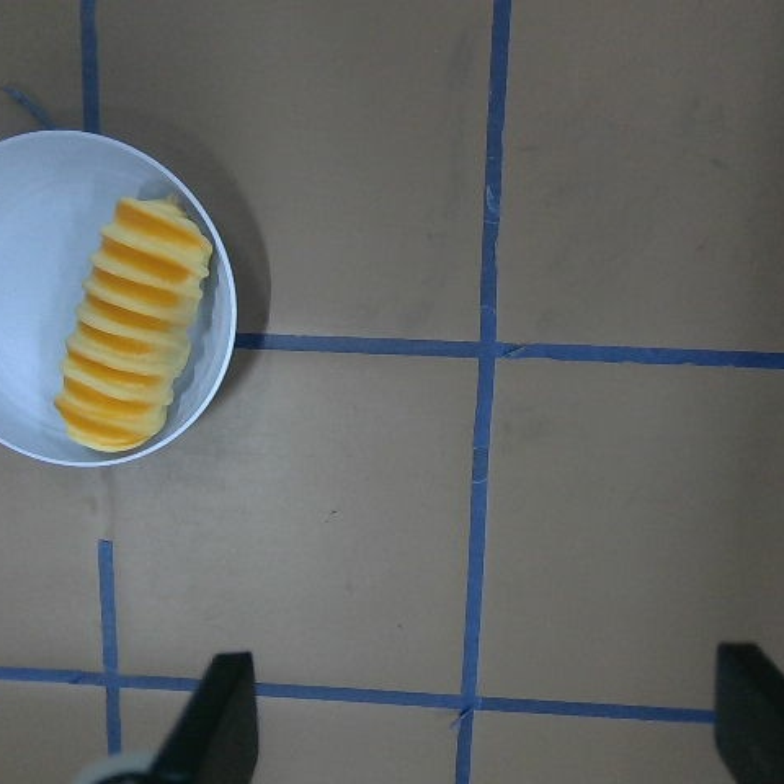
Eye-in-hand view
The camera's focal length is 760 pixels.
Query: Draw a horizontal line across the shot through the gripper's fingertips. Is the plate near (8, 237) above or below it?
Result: above
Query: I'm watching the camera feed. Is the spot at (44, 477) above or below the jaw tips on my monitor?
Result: above
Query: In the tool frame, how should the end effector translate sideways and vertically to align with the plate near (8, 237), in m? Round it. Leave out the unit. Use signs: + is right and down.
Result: -0.27, -0.12
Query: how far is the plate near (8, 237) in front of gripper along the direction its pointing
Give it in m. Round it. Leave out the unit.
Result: 0.31
